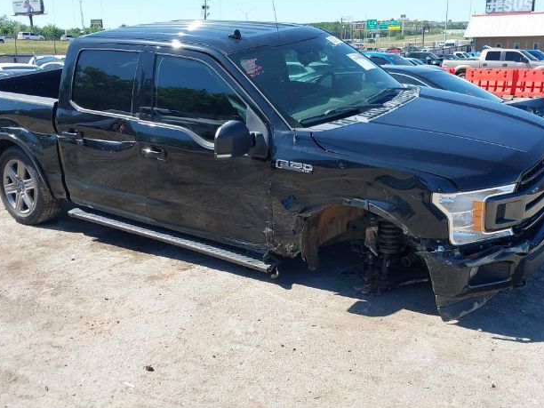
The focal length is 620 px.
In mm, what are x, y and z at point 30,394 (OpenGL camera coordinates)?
(-1442, -1137, -3655)

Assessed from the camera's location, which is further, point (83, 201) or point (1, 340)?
point (83, 201)

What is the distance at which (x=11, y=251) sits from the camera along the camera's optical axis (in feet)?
19.9

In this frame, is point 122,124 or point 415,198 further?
point 122,124

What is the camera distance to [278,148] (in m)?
4.41

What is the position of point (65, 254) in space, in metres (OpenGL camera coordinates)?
(-1.99, -0.49, -5.92)

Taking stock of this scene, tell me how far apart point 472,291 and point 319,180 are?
4.06ft

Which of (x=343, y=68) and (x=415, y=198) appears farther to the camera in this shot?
(x=343, y=68)

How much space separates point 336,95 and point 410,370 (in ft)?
7.42

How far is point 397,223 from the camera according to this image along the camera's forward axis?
13.1 feet

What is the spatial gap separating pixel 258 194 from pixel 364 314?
1171 millimetres

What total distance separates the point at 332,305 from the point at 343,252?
1.01m

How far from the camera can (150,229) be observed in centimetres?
553

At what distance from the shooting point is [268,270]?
4684 millimetres

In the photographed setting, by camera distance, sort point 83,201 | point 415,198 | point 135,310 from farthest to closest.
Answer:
point 83,201 > point 135,310 > point 415,198

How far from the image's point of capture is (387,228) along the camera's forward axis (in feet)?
14.4

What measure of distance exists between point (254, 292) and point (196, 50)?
197cm

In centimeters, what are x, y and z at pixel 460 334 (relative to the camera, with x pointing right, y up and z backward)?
(127, -88, -412)

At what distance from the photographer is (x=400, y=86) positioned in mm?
5549

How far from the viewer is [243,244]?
485 centimetres

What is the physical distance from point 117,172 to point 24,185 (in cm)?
176

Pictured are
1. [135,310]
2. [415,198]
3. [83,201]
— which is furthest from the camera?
[83,201]

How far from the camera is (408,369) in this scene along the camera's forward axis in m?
3.74
